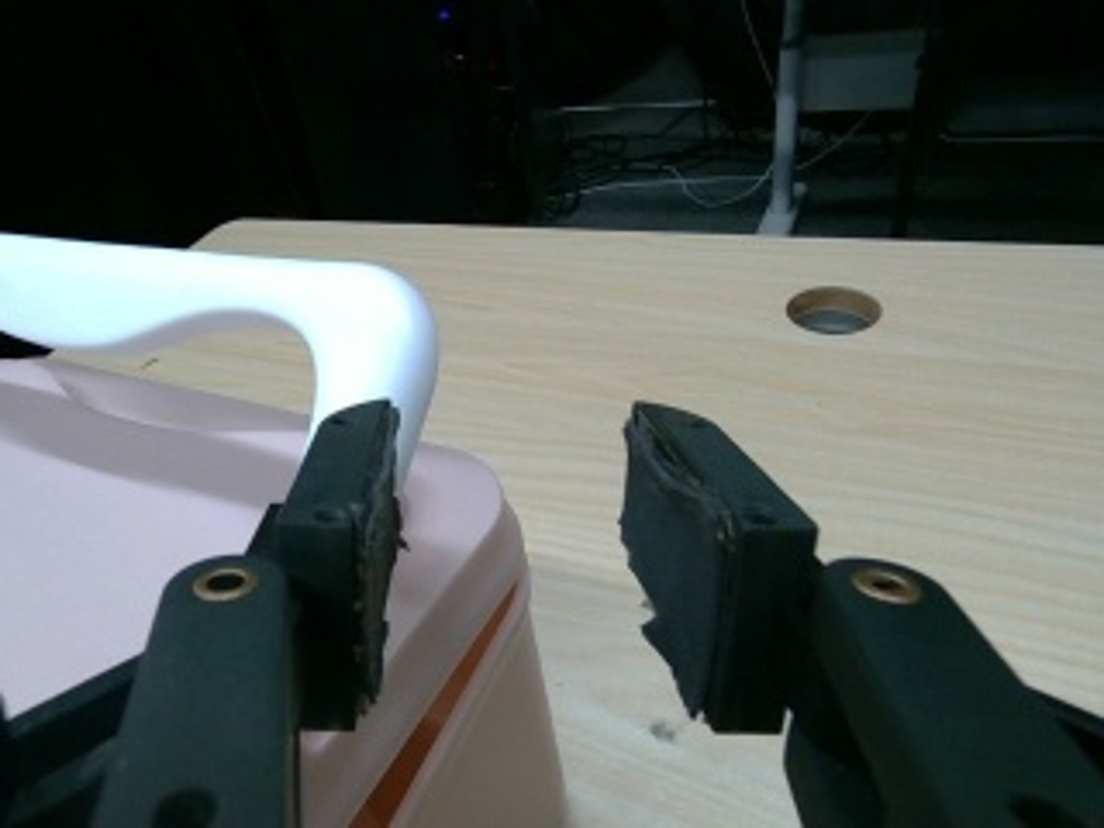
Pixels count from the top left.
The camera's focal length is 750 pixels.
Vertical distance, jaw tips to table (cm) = 19.1
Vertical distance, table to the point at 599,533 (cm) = 0.0
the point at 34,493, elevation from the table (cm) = 16.1
